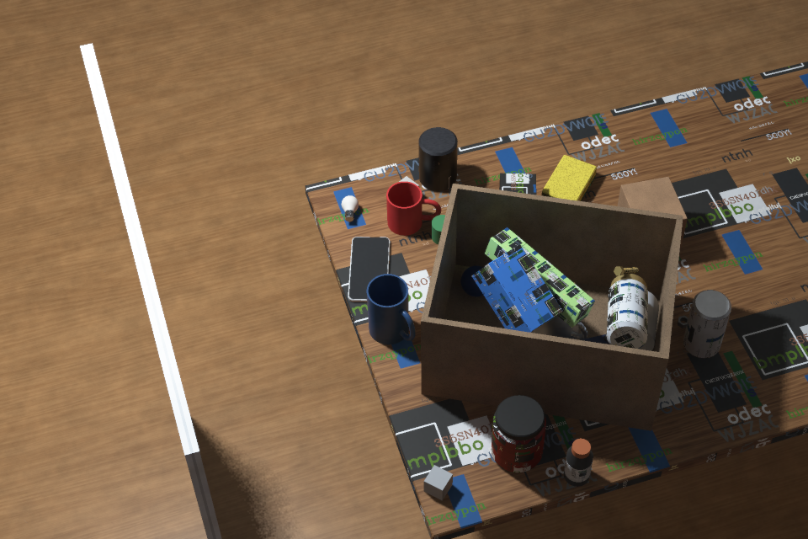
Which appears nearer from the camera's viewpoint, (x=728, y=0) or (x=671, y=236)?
(x=671, y=236)

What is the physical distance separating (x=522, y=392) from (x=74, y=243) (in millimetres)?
1589

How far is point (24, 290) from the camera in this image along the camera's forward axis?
137.20 inches

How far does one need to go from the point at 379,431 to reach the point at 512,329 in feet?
3.050

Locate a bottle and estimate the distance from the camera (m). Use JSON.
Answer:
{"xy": [578, 463], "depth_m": 2.297}

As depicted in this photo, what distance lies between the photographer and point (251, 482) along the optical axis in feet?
10.333

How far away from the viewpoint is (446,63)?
394.8cm

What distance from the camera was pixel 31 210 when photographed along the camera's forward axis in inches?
143.44

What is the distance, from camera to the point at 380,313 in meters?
2.460

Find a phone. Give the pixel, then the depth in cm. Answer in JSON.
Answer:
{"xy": [367, 264], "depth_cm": 263.1}

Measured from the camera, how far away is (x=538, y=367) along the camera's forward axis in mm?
2331

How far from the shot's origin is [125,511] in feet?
10.206

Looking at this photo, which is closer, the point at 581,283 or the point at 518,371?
the point at 518,371

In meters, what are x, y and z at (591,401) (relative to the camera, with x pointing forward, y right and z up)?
(2.379, 0.315, -0.222)

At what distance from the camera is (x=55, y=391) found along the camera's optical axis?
330.5 cm

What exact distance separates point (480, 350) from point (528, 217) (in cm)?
29.2

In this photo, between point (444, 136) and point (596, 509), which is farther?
point (596, 509)

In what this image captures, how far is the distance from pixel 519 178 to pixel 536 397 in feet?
1.552

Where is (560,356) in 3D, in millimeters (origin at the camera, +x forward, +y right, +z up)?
(2293, 255, -141)
